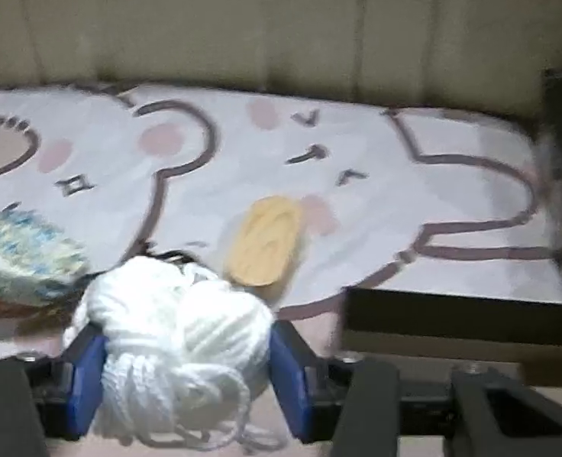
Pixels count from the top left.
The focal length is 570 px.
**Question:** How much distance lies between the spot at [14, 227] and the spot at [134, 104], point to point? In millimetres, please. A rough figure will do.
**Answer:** 221 millimetres

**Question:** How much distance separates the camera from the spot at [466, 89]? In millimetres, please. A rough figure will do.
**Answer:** 552 millimetres

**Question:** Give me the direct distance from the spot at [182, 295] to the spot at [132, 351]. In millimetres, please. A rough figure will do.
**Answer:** 20 millimetres

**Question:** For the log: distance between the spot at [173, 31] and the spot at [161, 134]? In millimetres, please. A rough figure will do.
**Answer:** 106 millimetres

